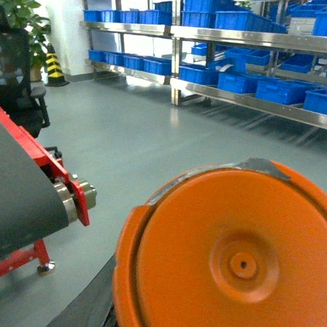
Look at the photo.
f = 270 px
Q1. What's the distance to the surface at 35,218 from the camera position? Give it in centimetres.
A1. 47.6

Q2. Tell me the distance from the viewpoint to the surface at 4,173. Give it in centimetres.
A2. 55.1

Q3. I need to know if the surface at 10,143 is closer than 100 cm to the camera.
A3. yes

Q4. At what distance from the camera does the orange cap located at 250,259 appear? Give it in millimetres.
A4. 75

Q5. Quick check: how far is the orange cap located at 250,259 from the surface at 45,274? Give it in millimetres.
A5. 1452

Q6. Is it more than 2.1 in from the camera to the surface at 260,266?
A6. yes

